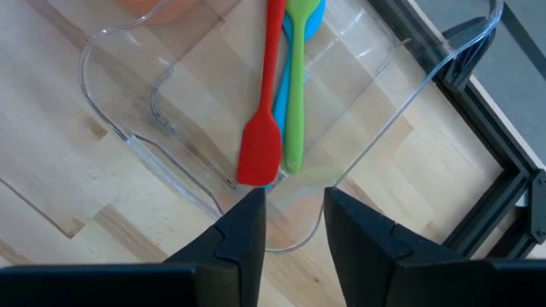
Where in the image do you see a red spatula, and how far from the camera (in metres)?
(263, 128), 0.273 metres

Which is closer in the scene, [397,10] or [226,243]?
[226,243]

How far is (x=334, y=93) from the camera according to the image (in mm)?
298

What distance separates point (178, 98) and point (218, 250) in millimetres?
230

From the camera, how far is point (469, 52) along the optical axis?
286mm

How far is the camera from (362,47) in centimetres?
30.2

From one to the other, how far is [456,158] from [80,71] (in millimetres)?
383

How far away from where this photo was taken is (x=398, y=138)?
1.022 feet

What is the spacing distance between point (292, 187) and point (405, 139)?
133 mm

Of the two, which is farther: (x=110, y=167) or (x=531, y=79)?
(x=531, y=79)

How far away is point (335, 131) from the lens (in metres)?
0.298

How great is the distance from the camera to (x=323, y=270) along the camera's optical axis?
29.6 centimetres

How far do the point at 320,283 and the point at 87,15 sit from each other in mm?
327

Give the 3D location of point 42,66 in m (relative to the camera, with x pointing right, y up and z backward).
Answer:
(-0.194, 0.073, -0.246)

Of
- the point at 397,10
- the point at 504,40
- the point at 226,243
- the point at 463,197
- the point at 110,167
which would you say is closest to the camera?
the point at 226,243

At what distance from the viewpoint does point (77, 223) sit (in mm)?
253

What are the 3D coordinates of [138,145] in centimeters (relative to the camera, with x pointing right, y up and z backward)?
(-12.0, 0.7, -26.2)

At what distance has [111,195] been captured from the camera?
25.8 cm
